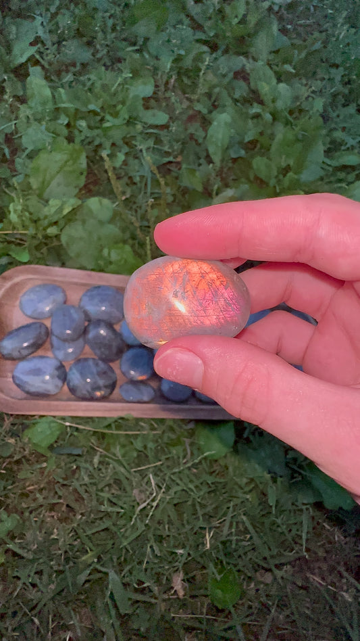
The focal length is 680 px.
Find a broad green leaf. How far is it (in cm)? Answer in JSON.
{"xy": [88, 241], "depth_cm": 56.9}
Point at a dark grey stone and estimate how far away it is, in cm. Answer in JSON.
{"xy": [40, 376], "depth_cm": 53.2}
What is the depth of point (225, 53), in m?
0.642
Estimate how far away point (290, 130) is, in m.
0.610
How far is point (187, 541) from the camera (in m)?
0.554
